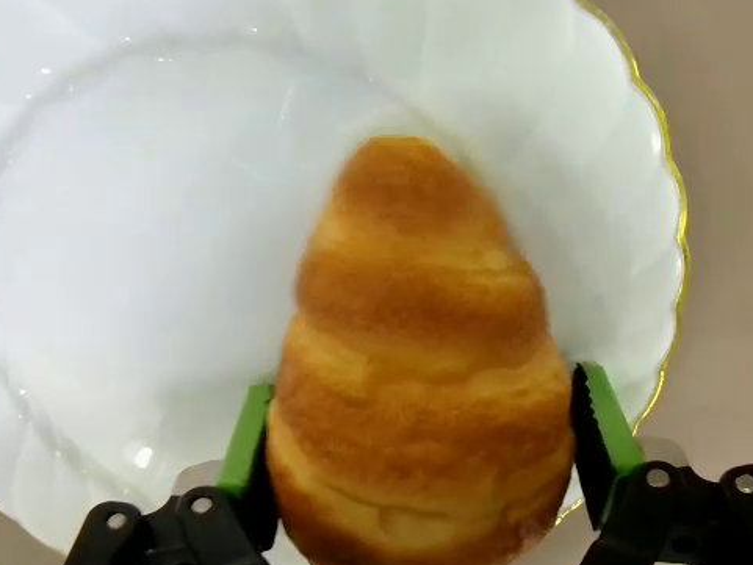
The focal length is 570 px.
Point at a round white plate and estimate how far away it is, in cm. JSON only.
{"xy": [116, 176], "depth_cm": 11.5}
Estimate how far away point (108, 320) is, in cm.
13.0
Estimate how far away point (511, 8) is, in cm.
9.8
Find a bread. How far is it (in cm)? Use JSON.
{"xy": [417, 376], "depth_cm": 9.7}
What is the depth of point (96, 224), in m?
0.12
